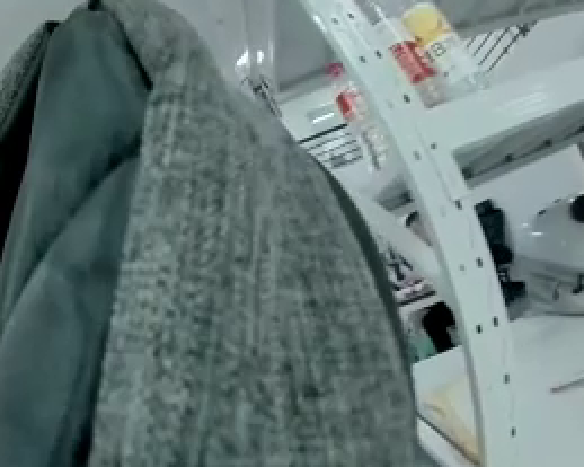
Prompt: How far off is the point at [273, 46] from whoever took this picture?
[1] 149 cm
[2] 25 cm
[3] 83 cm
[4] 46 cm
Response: [3] 83 cm

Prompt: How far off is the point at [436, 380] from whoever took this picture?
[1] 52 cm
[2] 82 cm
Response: [2] 82 cm

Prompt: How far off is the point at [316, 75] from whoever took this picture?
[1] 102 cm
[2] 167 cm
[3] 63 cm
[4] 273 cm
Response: [1] 102 cm

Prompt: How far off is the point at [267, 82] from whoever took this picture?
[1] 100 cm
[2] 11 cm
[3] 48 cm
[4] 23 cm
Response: [1] 100 cm

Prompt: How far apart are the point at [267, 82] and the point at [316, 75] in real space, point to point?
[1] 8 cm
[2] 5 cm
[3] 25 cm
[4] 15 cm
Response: [4] 15 cm

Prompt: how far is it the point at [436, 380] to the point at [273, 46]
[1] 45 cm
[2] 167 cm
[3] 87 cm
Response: [3] 87 cm

